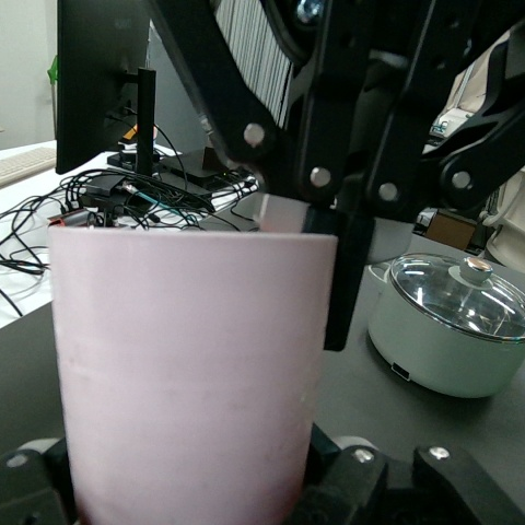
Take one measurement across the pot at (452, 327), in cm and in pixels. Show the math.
Physical span ≈ 23.7 cm
Edges: (390, 363), (501, 278)
Span in the image = sqrt((501 - 390)^2 + (363 - 278)^2) = 140 px
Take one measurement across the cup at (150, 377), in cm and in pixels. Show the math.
Physical span ≈ 6.3 cm
Edges: (60, 375), (317, 381)
Span in the image = sqrt((317 - 60)^2 + (381 - 375)^2) = 257 px
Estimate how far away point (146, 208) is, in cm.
102.5
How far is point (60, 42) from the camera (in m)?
0.697
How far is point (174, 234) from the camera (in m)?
0.084
